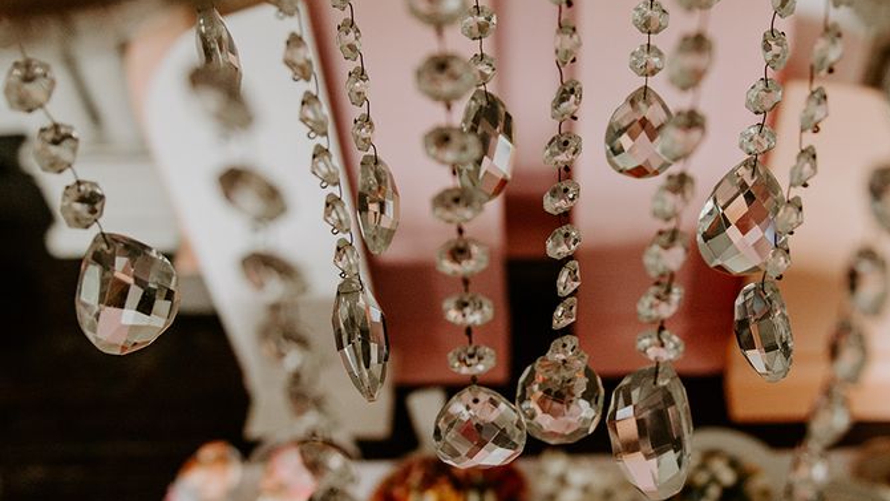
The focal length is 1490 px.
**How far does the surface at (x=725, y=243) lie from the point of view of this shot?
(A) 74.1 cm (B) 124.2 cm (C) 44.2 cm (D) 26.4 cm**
C

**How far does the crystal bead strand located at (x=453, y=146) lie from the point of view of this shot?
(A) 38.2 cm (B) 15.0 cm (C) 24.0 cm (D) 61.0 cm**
A

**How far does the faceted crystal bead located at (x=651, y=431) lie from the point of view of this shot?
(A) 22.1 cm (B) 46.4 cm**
B

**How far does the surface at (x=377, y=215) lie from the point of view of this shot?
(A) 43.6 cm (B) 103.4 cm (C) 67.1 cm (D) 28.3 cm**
A

